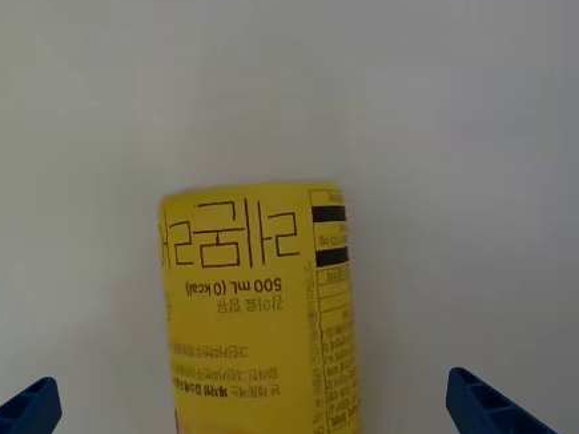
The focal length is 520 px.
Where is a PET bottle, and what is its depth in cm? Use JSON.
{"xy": [272, 424], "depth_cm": 15.0}
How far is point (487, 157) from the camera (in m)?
0.186
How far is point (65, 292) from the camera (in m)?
0.231
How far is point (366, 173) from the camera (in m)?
0.198
